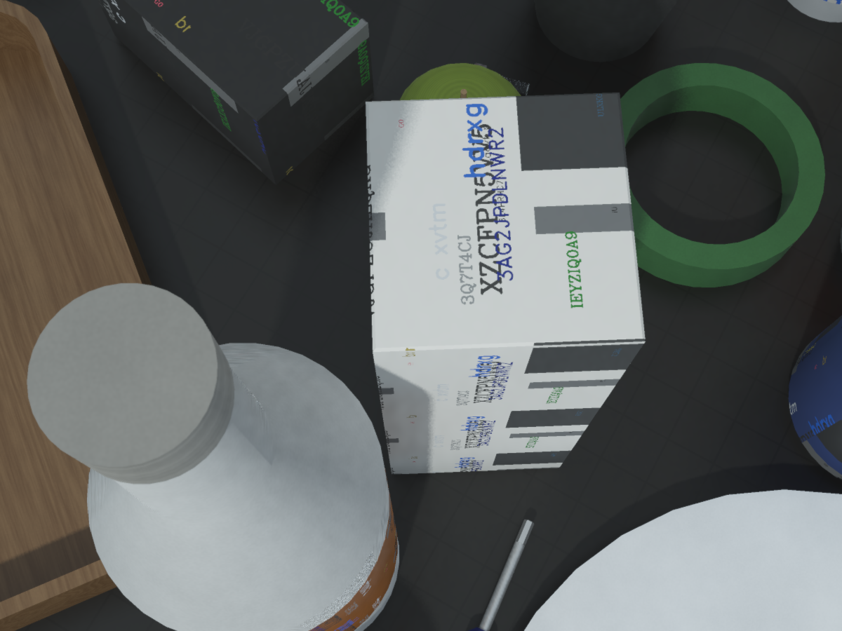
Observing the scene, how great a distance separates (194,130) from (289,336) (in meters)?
0.110

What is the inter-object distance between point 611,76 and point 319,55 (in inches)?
5.84

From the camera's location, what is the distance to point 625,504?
0.472 meters

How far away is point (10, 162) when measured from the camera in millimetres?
515

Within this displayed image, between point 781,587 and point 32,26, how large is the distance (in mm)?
397

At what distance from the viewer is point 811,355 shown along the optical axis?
1.506 feet

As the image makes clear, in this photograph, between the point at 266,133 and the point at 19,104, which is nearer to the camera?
the point at 266,133

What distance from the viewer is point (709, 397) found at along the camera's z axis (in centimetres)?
48.5

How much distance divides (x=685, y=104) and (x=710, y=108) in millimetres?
13

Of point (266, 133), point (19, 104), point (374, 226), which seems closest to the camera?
point (374, 226)

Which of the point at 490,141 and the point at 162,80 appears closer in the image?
the point at 490,141

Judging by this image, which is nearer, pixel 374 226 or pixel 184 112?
pixel 374 226

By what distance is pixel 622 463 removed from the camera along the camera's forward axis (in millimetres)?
477

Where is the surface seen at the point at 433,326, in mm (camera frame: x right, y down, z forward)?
(3, 3, 293)

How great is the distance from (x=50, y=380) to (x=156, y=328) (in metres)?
0.018

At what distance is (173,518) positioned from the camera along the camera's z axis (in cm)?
23.0

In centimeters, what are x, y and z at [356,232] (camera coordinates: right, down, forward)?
(-2.9, -3.7, 50.8)

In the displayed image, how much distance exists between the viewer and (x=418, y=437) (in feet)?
1.315

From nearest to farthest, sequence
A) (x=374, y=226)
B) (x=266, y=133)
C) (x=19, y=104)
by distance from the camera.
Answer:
(x=374, y=226)
(x=266, y=133)
(x=19, y=104)

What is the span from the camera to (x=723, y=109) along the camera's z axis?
0.521 metres

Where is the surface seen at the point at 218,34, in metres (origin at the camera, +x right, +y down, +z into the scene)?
(-0.083, -0.116, 0.466)

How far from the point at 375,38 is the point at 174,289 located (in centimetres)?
15.4

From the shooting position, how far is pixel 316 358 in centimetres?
49.1
